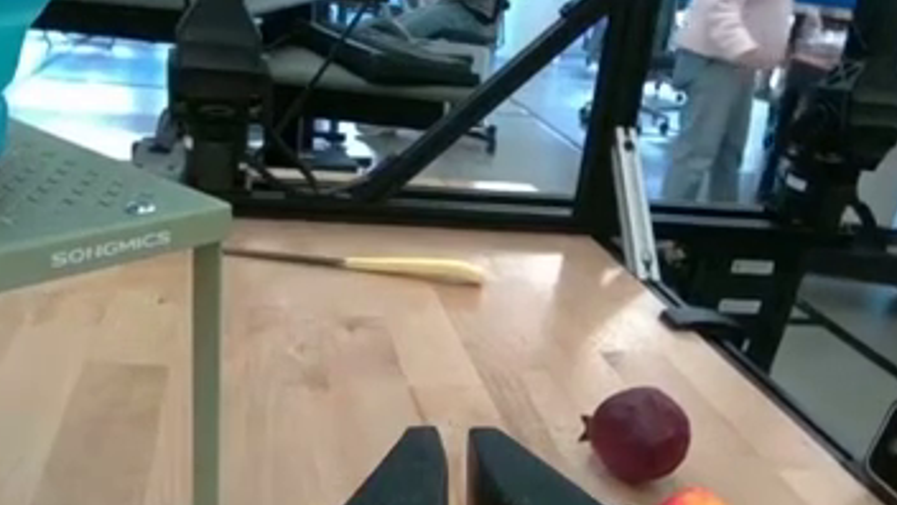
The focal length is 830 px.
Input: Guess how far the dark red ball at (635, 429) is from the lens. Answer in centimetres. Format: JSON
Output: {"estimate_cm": 40.7}
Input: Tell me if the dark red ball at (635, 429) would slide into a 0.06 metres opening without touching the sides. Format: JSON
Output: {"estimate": true}
